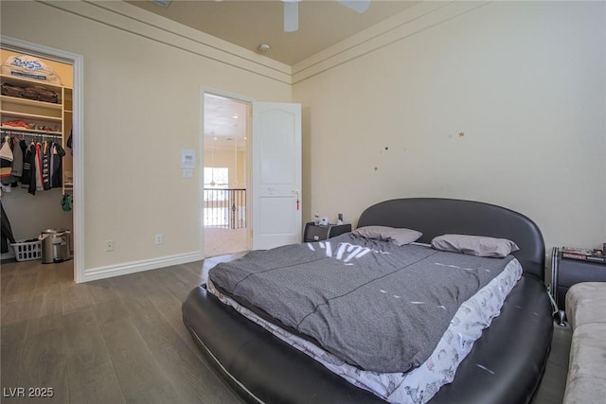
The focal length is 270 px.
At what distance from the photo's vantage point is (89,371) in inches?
58.9

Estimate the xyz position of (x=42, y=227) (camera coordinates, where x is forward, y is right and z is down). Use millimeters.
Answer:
(3924, -3731, 366)

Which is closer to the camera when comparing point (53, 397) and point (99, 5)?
point (53, 397)

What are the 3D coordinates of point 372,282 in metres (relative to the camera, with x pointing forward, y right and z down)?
(1.56, 0.40, 0.46)

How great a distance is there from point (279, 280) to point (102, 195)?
8.41ft

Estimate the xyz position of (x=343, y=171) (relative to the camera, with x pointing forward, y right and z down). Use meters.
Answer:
(3.88, 0.57, -0.43)

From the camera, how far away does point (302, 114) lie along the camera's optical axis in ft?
14.7

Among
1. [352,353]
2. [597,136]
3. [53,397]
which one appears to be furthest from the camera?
[597,136]

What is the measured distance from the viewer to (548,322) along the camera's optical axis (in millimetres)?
1520

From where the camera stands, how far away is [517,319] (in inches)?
56.8

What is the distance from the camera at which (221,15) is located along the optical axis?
3.23 metres

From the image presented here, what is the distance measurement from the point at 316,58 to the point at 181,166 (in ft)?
8.32

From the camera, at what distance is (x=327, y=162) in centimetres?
411

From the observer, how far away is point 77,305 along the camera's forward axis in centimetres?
231

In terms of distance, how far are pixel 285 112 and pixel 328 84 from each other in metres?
0.74

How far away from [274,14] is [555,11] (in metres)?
2.65

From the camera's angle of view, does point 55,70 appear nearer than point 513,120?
No

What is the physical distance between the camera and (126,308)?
88.7 inches

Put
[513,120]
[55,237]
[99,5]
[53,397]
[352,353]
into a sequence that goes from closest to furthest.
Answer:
[352,353]
[53,397]
[513,120]
[99,5]
[55,237]

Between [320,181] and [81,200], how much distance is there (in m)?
2.92

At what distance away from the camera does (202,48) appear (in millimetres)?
3645

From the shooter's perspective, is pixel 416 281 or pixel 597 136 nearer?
pixel 416 281

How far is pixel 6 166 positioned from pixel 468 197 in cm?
543
